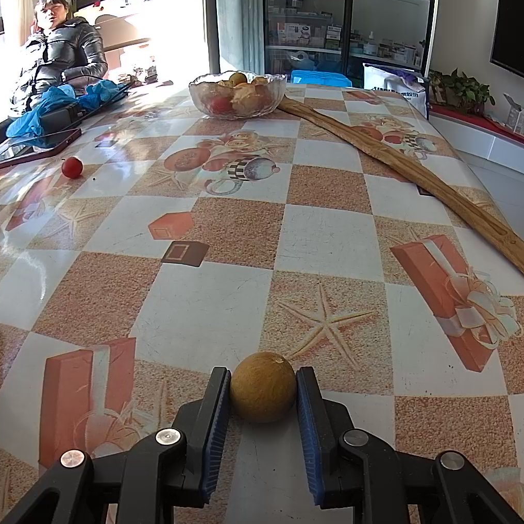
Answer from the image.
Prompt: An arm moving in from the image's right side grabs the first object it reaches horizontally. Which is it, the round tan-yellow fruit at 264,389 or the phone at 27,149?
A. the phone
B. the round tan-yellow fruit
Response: B. the round tan-yellow fruit

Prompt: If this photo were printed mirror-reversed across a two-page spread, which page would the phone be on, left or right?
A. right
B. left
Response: A. right

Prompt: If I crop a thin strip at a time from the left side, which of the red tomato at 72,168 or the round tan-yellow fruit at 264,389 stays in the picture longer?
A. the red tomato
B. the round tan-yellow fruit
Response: B. the round tan-yellow fruit

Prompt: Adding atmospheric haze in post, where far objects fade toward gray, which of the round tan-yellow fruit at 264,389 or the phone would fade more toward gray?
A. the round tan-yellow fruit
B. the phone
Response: B. the phone

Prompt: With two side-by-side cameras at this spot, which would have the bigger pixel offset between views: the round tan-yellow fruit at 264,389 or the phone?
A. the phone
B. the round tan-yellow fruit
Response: B. the round tan-yellow fruit

